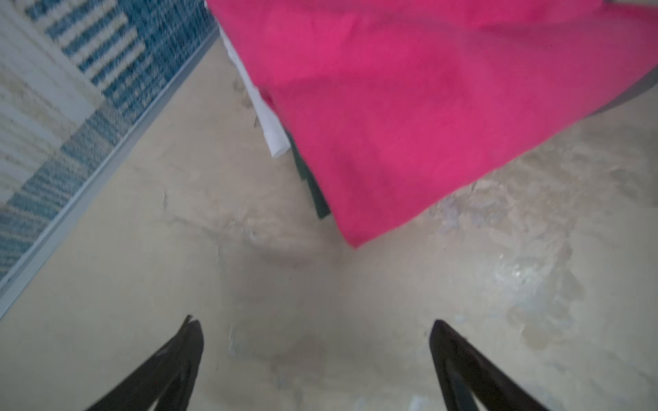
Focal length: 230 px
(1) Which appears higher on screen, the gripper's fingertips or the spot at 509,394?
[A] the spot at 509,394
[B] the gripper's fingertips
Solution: [B] the gripper's fingertips
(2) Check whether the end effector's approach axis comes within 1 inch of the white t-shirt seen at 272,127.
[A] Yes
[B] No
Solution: [B] No
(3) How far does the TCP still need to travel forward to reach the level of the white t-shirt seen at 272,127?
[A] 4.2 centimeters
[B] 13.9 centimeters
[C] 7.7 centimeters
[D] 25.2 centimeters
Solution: [B] 13.9 centimeters
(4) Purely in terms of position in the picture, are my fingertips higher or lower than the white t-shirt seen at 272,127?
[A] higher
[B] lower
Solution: [B] lower
